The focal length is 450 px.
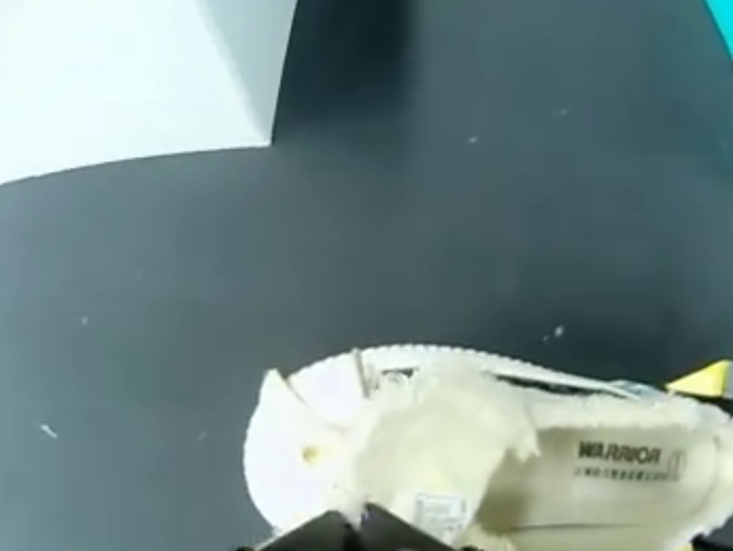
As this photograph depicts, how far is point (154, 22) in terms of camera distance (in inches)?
5.50

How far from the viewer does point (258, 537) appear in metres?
0.208

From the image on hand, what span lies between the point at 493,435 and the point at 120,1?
0.200 m

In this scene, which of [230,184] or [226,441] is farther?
[230,184]

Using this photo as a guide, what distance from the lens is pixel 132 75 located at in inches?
6.73

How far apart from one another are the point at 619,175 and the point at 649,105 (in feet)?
0.254

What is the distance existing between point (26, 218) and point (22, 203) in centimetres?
1.5

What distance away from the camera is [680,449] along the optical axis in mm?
187

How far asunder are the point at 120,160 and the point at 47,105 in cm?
7.9

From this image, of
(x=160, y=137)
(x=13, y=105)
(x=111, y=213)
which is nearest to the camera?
(x=13, y=105)

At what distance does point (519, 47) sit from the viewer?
0.906 ft

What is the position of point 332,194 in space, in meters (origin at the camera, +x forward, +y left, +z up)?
(0.252, 0.019, 0.046)

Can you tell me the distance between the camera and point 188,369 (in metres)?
0.231

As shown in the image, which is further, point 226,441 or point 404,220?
point 404,220

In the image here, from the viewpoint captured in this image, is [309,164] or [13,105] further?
[309,164]

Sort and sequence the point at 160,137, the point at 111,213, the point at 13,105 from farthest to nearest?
the point at 111,213
the point at 160,137
the point at 13,105

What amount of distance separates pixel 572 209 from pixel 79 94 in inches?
10.80

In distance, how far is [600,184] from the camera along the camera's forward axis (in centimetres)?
25.1

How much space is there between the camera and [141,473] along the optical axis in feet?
0.713

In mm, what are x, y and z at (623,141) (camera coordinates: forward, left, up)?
(258, -170, 96)

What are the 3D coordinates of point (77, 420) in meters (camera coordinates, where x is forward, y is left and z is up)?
(0.225, 0.179, -0.082)

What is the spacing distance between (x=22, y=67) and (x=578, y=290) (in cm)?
30.8

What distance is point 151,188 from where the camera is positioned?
25.7 centimetres
